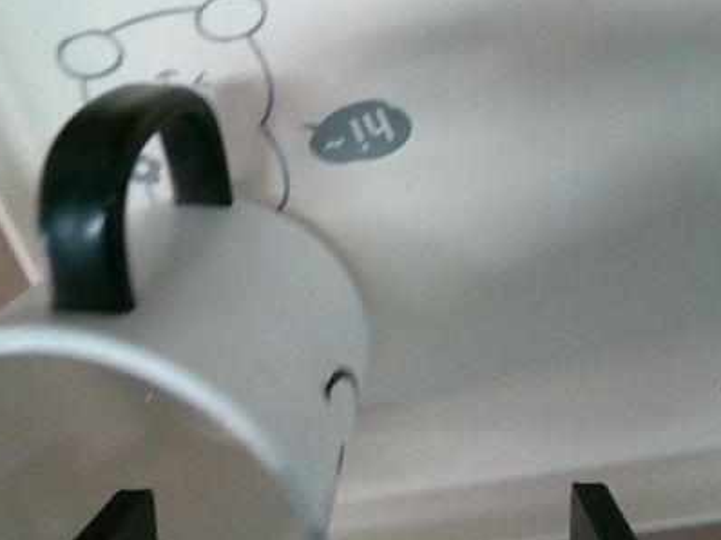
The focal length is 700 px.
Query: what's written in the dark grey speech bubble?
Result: "hi~" in white letters
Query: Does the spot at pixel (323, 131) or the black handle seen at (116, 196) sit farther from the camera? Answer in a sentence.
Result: Ranking the spot at pixel (323, 131) and the black handle seen at (116, 196) by depth, the farther comes out as the spot at pixel (323, 131).
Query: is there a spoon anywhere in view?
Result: No, no spoon
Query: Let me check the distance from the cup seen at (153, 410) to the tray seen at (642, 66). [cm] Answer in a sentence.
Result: The tray seen at (642, 66) lies at a distance from the cup seen at (153, 410) of about 17.4 centimeters.
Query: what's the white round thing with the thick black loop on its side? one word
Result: Mug
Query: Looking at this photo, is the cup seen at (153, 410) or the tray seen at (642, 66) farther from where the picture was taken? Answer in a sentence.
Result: Comparing the tray seen at (642, 66) and the cup seen at (153, 410), the more distant object is the cup.
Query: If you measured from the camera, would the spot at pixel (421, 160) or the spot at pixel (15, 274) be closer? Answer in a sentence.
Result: In the depth comparison of the spot at pixel (421, 160) and the spot at pixel (15, 274), the closer one is the spot at pixel (421, 160).
